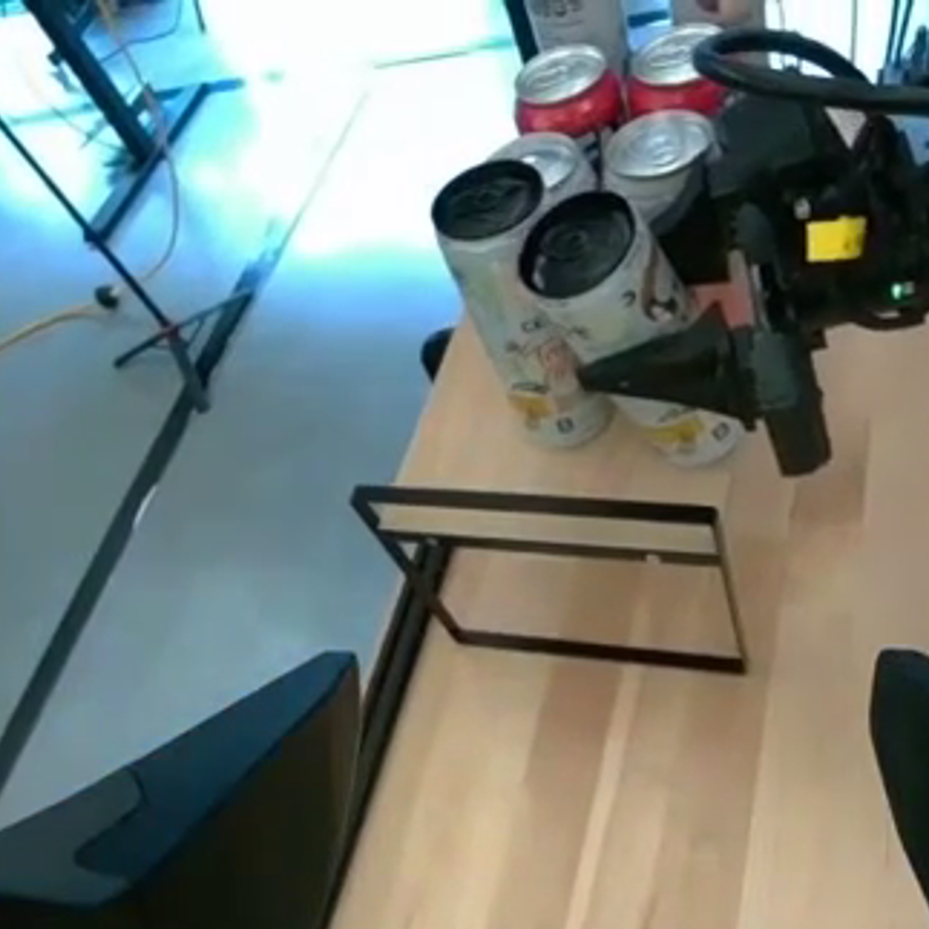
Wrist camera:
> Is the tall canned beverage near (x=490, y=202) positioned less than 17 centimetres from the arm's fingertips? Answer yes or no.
no
